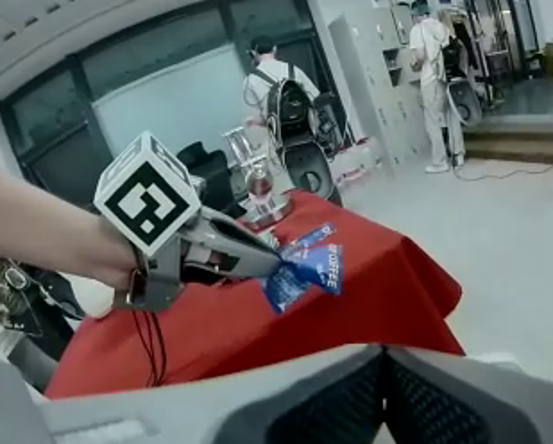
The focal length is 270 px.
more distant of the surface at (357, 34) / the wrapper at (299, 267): The surface at (357, 34)
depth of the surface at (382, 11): 2.32 meters
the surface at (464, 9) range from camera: 2.60 meters
